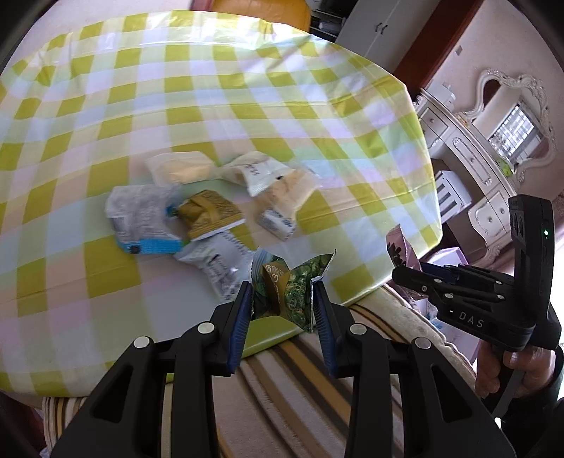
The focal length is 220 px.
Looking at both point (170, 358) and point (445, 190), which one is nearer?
point (170, 358)

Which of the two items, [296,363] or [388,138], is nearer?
[296,363]

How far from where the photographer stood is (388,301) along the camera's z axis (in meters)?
0.219

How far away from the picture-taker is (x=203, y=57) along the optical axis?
1.107 feet

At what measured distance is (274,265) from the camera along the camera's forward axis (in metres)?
0.126

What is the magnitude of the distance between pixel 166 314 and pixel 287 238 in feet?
0.453

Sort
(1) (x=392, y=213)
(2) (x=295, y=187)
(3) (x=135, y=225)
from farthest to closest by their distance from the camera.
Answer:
(1) (x=392, y=213), (2) (x=295, y=187), (3) (x=135, y=225)

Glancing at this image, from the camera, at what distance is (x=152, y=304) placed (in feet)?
0.487

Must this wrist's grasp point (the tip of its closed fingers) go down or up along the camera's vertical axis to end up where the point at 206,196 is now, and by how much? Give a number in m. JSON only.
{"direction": "up", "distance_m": 0.070}

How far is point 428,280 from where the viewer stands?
0.148m

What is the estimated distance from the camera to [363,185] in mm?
327

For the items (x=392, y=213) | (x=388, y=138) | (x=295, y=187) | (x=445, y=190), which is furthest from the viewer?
(x=445, y=190)

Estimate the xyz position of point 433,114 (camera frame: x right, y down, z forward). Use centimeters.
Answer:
(100.0, -79.9, 102.4)

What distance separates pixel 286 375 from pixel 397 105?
0.502 meters

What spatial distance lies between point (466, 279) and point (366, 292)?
116mm

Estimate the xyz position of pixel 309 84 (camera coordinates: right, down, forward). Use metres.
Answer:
(0.062, -0.345, 0.411)

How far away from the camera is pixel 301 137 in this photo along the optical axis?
340 mm

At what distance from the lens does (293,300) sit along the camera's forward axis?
4.34 inches

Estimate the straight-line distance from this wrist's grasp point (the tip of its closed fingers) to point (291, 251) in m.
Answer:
0.092

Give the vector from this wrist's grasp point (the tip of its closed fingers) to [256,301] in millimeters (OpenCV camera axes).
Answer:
(-15, 3, -13)

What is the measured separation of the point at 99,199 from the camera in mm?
169

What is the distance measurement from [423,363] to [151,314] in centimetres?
18.0

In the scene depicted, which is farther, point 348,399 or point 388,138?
point 388,138

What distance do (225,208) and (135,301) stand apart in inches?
4.39

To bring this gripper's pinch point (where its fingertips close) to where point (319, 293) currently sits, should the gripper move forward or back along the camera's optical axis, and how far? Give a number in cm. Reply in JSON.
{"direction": "back", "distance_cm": 2.8}

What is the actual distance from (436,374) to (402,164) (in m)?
0.430

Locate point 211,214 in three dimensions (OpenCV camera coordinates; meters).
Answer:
(-0.058, -0.016, 0.170)
